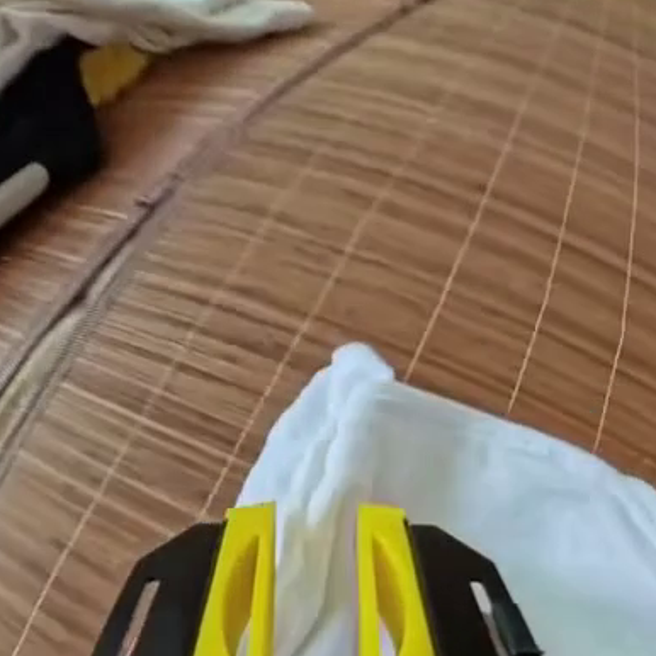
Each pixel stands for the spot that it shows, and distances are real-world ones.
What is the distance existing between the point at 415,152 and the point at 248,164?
0.443 ft

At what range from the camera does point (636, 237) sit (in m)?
0.361

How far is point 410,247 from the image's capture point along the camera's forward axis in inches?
13.38

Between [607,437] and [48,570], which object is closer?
[48,570]

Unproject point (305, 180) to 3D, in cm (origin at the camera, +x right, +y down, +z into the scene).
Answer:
(-1.7, -11.7, 38.6)

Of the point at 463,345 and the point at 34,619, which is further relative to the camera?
the point at 463,345

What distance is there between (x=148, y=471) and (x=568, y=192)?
38.6cm

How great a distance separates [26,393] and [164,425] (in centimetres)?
11.2

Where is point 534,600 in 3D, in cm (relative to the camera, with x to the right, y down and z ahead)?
(10.3, 12.2, 18.8)

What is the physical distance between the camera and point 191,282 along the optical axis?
329 mm

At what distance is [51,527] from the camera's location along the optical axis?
0.230 meters

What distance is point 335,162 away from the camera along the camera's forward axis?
400 millimetres

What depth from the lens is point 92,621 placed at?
0.644 ft

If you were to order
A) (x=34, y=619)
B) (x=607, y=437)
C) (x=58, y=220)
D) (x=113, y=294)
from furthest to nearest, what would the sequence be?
(x=58, y=220)
(x=113, y=294)
(x=607, y=437)
(x=34, y=619)

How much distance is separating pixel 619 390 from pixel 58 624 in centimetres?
36.4

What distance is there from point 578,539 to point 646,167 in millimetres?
404

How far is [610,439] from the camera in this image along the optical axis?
25.5 cm

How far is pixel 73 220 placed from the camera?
0.387 metres

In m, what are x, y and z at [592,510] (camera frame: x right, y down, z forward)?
(0.136, 0.081, 0.207)

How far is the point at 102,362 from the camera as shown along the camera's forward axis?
0.972 feet

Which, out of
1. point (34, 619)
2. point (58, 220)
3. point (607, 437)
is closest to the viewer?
point (34, 619)

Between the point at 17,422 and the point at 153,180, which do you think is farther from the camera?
the point at 153,180

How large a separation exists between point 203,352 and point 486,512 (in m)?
0.190
